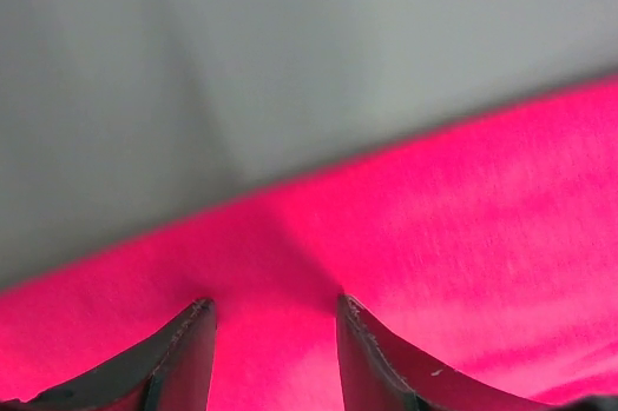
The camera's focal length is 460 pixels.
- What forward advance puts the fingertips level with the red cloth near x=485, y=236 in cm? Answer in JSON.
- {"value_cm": 1.4}
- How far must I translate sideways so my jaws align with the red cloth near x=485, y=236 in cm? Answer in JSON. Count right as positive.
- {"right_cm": 6.6}
